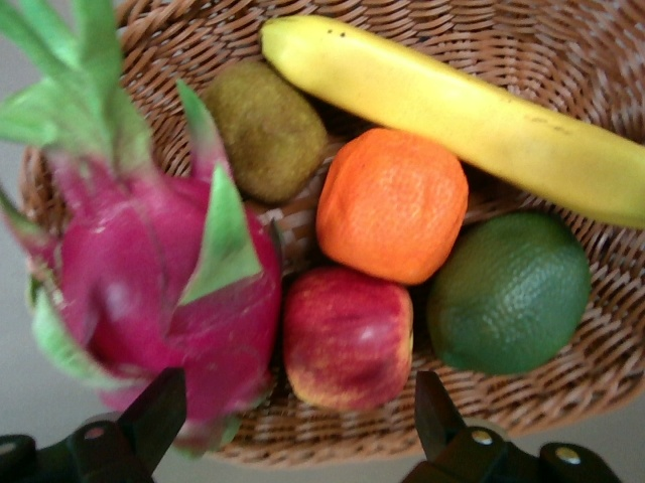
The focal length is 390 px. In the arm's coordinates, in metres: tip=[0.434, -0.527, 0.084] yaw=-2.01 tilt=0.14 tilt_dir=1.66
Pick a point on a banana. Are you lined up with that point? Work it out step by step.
Banana: pixel (556, 156)
Going straight down, the gripper lands at: (305, 379)
Gap right in the image: about 0.107 m
Gap up in the image: about 0.097 m
Image right, in the arm's axes = (cos(yaw), sin(yaw)) = (cos(-2.01), sin(-2.01)) = (-0.425, -0.905)
Image up, in the arm's axes = (-sin(yaw), cos(yaw)) = (0.905, -0.425)
Move = gap right * image right + gap up * image up = 0.107 * (-0.425, -0.905) + 0.097 * (0.905, -0.425) = (0.042, -0.138) m
Goal = tip + move = (0.434, -0.527) + (0.042, -0.138) = (0.476, -0.665) m
Length of the move = sqrt(0.042^2 + (-0.138)^2) = 0.144 m
Lined up (within 0.02 m)? 0.144 >= 0.02, so no
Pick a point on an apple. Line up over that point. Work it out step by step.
Apple: pixel (348, 317)
Going straight down, the gripper lands at: (305, 379)
Gap right in the image: about 0.019 m
Gap up in the image: about 0.028 m
Image right, in the arm's axes = (cos(yaw), sin(yaw)) = (cos(-2.01), sin(-2.01)) = (-0.425, -0.905)
Image up, in the arm's axes = (-sin(yaw), cos(yaw)) = (0.905, -0.425)
Move = gap right * image right + gap up * image up = 0.019 * (-0.425, -0.905) + 0.028 * (0.905, -0.425) = (0.017, -0.029) m
Goal = tip + move = (0.434, -0.527) + (0.017, -0.029) = (0.451, -0.556) m
Length of the move = sqrt(0.017^2 + (-0.029)^2) = 0.034 m
Lined up to begin with (within 0.02 m)? 0.034 >= 0.02, so no
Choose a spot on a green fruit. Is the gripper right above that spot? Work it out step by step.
Green fruit: pixel (511, 289)
Going straight down, the gripper lands at: (305, 379)
Gap right in the image: about 0.089 m
Gap up in the image: about 0.041 m
Image right, in the arm's axes = (cos(yaw), sin(yaw)) = (cos(-2.01), sin(-2.01)) = (-0.425, -0.905)
Image up, in the arm's axes = (-sin(yaw), cos(yaw)) = (0.905, -0.425)
Move = gap right * image right + gap up * image up = 0.089 * (-0.425, -0.905) + 0.041 * (0.905, -0.425) = (-0.001, -0.098) m
Goal = tip + move = (0.434, -0.527) + (-0.001, -0.098) = (0.433, -0.625) m
Length of the move = sqrt((-0.001)^2 + (-0.098)^2) = 0.098 m
Lined up (within 0.02 m)? 0.098 >= 0.02, so no
